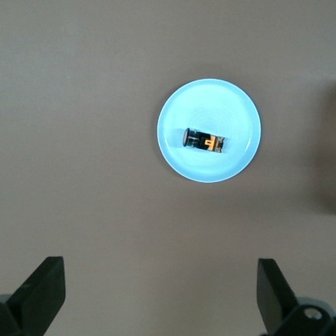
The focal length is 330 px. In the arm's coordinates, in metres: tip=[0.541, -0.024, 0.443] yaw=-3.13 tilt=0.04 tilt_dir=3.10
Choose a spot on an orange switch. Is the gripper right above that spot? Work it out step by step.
Orange switch: at (205, 140)
Where the gripper would land: (167, 164)
Error right in the picture: about 0.068 m
Error up in the picture: about 0.044 m
Picture right, in the arm's axes = (cos(yaw), sin(yaw)) = (cos(-3.13), sin(-3.13)) = (-1.000, -0.012)
Picture up, in the arm's axes = (-sin(yaw), cos(yaw)) = (0.012, -1.000)
Move = error right * picture right + error up * picture up = 0.068 * (-1.000, -0.012) + 0.044 * (0.012, -1.000) = (-0.067, -0.045) m
New position = tip + move = (0.541, -0.024) + (-0.067, -0.045) = (0.474, -0.069) m
Distance to move = sqrt((-0.067)^2 + (-0.045)^2) = 0.081 m
Lined up (within 0.02 m)? 0.081 >= 0.02, so no
